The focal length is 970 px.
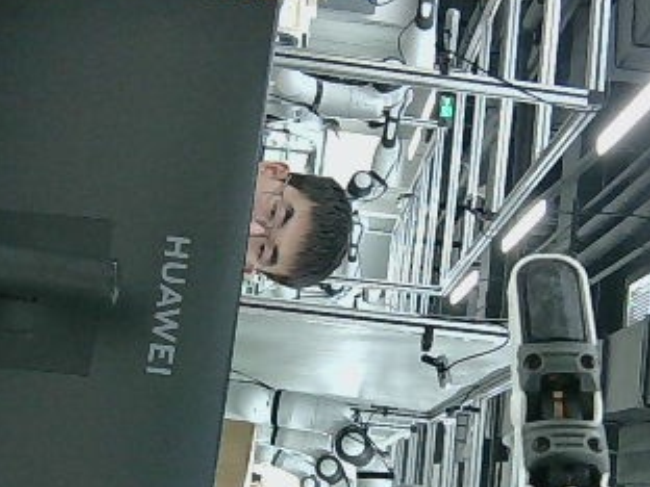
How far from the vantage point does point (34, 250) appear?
0.666 meters

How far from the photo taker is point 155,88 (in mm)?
783

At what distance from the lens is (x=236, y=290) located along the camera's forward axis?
0.729 meters

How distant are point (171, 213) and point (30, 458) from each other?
0.210m

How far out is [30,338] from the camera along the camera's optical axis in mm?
720

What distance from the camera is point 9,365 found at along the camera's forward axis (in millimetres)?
715

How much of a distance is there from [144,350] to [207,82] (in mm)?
221

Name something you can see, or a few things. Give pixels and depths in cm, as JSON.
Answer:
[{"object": "monitor", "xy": [19, 321], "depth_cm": 72.5}]

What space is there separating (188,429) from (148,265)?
0.422 feet

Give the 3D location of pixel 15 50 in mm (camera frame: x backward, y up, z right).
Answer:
(-806, 153, -248)

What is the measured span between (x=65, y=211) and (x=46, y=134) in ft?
0.222

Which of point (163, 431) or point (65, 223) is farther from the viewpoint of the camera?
point (65, 223)

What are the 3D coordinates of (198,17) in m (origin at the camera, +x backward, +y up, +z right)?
(-0.805, 0.180, -0.101)

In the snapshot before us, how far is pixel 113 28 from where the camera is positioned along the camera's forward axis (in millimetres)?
806

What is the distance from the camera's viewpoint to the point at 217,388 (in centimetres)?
70.5

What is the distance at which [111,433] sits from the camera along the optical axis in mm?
695
